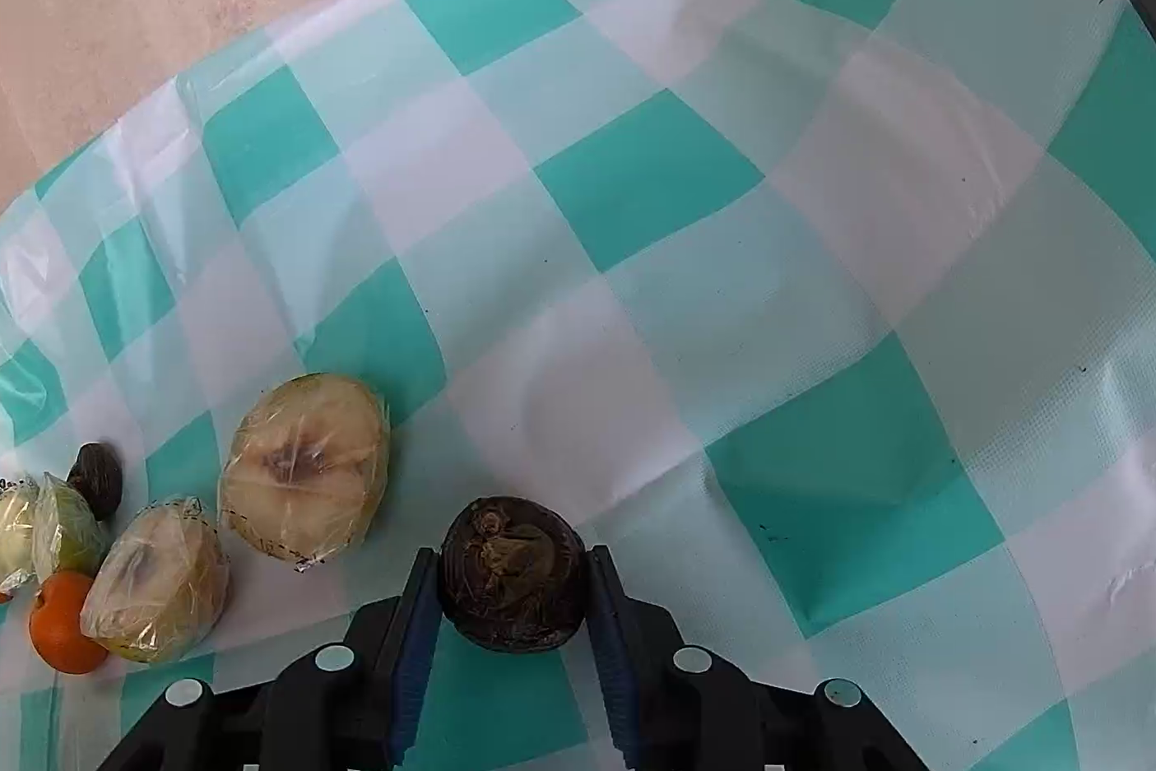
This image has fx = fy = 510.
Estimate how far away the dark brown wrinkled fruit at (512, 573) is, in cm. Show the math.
Real size ~ 3.6 cm
Edge pixels: (512, 497), (512, 652)
Size in pixels = 652 - 497 = 155 px
Distance from the camera = focal length * real size / size in pixels = 510 * 3.6 / 155 = 11.8 cm
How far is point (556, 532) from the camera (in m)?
0.114
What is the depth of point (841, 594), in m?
0.094
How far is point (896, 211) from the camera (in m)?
0.079
